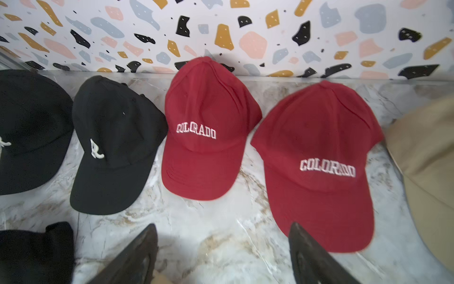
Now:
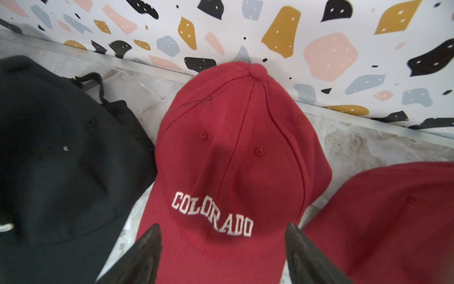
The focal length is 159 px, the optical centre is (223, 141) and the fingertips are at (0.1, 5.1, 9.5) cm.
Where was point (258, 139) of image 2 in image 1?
[210, 90]
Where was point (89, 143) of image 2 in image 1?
[134, 109]
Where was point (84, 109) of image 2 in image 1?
[129, 94]
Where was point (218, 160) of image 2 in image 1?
[193, 104]
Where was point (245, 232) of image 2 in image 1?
[212, 136]
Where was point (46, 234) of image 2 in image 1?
[118, 162]
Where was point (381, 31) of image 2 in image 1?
[270, 26]
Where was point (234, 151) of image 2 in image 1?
[200, 98]
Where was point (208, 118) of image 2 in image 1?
[186, 86]
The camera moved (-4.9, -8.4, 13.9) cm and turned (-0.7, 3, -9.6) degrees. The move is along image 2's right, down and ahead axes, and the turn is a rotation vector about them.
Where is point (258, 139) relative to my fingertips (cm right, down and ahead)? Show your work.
Match in image 1: (210, 90)
Lens distortion: small, but non-square pixels can throw off triangulation
Depth by eye ≈ 12.9 cm
Right of the camera = (x - centre x) · depth / focal length = (258 - 223) · 12.9 / 159 = 2.8 cm
Down from the camera = (y - centre y) · depth / focal length = (139 - 141) · 12.9 / 159 = -0.2 cm
Offset = (right, down, depth) - fingertips = (2.8, -0.2, 12.9) - (0.1, 5.1, 9.5) = (2.7, -5.3, 3.4) cm
Between the fingers? no
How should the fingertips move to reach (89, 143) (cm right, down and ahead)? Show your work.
Match in image 1: (134, 109)
Lens distortion: small, but non-square pixels can throw off triangulation
Depth by eye ≈ 13.5 cm
Right of the camera = (x - centre x) · depth / focal length = (89 - 223) · 13.5 / 159 = -11.4 cm
Down from the camera = (y - centre y) · depth / focal length = (143 - 141) · 13.5 / 159 = 0.2 cm
Offset = (right, down, depth) - fingertips = (-11.4, 0.2, 13.5) - (0.1, 5.1, 9.5) = (-11.5, -4.9, 4.0) cm
Between the fingers? no
